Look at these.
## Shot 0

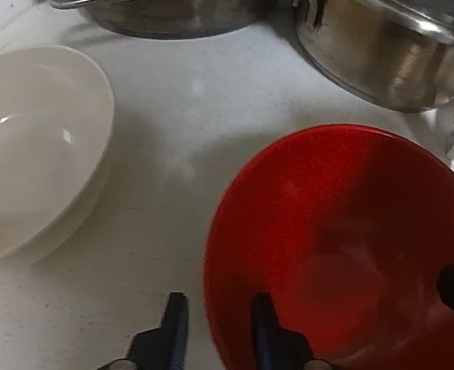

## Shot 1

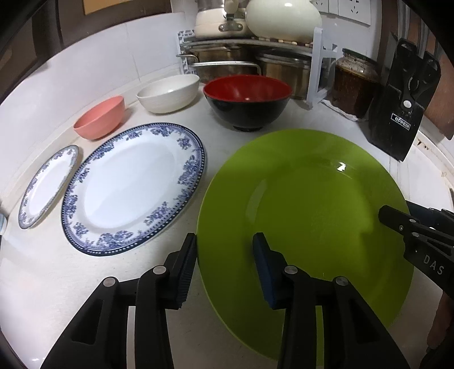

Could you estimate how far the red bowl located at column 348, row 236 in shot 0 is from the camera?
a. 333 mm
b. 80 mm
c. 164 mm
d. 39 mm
c

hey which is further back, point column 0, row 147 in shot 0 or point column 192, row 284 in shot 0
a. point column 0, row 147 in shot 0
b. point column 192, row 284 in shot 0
a

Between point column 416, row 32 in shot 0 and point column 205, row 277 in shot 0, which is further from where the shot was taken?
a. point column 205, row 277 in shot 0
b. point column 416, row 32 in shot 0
b

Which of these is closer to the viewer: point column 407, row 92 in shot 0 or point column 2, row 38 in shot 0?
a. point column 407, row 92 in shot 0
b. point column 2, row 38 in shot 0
a

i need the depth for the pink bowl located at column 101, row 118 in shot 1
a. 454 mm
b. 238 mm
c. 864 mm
b

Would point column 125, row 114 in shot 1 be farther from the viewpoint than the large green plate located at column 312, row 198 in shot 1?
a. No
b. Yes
b

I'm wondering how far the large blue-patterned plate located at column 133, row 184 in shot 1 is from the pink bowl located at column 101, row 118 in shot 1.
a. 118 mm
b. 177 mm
b

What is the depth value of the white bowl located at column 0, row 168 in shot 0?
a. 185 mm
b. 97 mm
a

